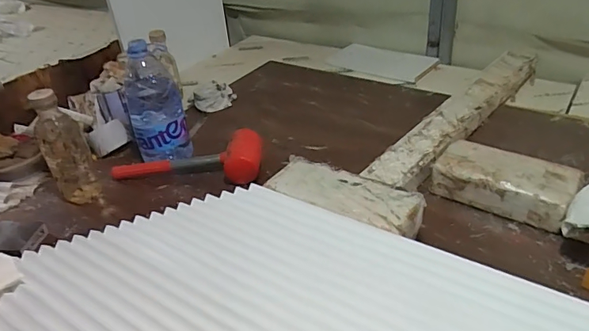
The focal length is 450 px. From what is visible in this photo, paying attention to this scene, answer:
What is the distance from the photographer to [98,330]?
473 millimetres

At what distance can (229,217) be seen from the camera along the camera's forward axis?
0.605 meters

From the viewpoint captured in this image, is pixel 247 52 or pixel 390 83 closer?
pixel 390 83

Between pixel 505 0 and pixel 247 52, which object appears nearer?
pixel 505 0

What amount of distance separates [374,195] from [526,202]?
0.816ft

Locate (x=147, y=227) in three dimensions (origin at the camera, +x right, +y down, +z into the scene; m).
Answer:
(-0.199, 0.084, 0.613)

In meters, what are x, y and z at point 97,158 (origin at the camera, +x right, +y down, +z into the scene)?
(-0.422, -0.014, 0.970)

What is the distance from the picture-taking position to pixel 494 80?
103.7cm

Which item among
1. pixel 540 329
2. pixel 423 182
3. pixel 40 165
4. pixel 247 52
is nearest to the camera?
pixel 540 329

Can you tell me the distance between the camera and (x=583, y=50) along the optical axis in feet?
3.916

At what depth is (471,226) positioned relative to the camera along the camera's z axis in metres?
0.693

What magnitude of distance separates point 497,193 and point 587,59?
736 millimetres

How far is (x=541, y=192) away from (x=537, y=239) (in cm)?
6.9

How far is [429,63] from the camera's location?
123.2 cm

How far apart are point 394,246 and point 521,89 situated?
81.2cm

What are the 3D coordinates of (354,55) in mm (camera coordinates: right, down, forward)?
(177, -328, 1340)

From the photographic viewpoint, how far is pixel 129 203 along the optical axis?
0.830 meters

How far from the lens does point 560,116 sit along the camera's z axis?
0.974 meters

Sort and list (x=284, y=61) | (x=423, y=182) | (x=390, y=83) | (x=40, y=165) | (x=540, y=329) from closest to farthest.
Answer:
(x=540, y=329)
(x=423, y=182)
(x=40, y=165)
(x=390, y=83)
(x=284, y=61)

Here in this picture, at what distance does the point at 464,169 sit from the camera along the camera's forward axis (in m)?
0.715

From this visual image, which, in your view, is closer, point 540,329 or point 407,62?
point 540,329

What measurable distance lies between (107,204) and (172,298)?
1.318ft

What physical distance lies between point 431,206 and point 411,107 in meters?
0.350
